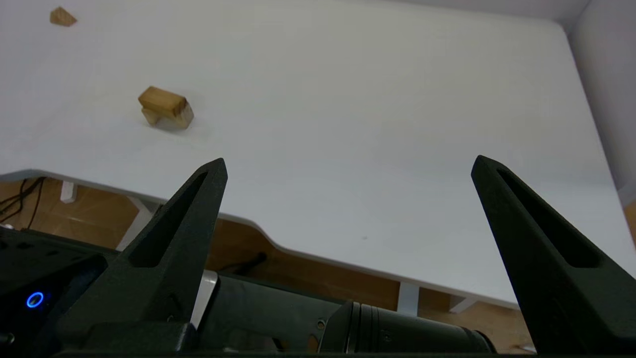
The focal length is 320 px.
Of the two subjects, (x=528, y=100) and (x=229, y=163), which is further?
(x=528, y=100)

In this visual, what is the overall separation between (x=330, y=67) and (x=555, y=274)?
0.508 metres

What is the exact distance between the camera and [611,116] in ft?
1.507

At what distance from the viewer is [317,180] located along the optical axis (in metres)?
0.393

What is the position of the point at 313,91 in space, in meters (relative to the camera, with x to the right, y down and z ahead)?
(-0.009, -0.141, 0.499)

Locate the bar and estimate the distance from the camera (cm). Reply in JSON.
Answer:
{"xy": [160, 98], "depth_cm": 42.7}

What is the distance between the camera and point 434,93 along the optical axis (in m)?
0.493

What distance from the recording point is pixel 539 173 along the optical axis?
39.7 cm

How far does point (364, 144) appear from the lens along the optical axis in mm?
430

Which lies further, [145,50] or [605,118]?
[145,50]

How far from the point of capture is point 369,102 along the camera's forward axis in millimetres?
481

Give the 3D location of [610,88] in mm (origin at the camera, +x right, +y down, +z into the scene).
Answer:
(433, -139, 474)

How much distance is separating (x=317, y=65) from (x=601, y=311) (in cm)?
52.9

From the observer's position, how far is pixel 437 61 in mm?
545

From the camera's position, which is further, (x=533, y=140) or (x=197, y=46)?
(x=197, y=46)

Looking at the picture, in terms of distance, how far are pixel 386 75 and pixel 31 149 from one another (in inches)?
20.69

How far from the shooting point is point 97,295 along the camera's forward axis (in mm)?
69

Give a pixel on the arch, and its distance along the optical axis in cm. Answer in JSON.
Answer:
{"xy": [175, 119], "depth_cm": 43.4}

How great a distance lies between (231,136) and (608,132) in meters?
0.537
